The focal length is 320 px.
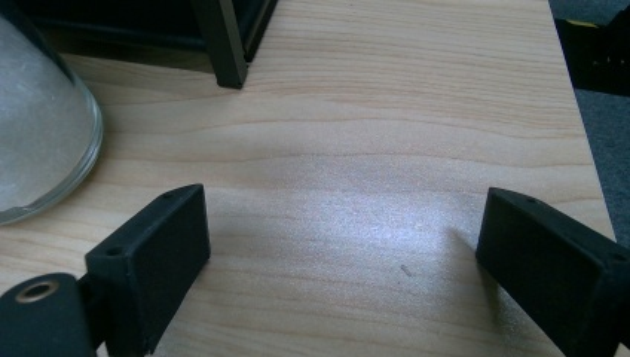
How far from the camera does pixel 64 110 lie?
0.065 m

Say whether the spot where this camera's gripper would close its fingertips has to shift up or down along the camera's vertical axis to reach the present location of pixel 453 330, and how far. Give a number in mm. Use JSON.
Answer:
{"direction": "down", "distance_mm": 24}

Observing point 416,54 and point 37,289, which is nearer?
point 37,289

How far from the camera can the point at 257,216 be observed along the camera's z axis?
0.075 metres

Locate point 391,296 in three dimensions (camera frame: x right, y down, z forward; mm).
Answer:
(16, 24, 67)

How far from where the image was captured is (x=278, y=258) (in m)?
0.071

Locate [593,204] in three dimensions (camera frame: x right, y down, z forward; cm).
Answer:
(6.4, 0.6, 7.3)

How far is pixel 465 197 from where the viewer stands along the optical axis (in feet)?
0.246

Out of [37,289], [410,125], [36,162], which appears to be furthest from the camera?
[410,125]

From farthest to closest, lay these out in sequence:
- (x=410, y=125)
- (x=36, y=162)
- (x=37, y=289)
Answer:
(x=410, y=125)
(x=36, y=162)
(x=37, y=289)

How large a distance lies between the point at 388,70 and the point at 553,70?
0.152 feet

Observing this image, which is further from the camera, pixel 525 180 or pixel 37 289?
pixel 525 180

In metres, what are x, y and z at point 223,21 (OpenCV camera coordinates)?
(-0.020, -0.035, 0.072)

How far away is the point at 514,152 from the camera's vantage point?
80 millimetres

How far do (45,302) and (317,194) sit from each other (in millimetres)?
52

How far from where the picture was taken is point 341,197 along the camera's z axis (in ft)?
0.250

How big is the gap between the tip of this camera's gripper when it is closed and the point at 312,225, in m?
0.040

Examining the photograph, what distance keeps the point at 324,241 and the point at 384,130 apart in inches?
1.30

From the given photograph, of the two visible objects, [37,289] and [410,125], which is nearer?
[37,289]

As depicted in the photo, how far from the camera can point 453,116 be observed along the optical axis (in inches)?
3.33

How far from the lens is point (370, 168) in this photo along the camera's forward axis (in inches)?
3.11

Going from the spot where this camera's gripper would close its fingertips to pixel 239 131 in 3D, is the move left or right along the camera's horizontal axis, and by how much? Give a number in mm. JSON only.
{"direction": "left", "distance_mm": 28}

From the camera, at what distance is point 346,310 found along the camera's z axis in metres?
0.066

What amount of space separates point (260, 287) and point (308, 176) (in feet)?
0.091

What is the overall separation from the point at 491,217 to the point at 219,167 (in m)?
0.061

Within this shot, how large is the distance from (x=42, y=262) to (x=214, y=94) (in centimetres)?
5.7

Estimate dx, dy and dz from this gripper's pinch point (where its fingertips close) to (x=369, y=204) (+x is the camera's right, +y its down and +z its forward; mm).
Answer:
(4, 0, -37)
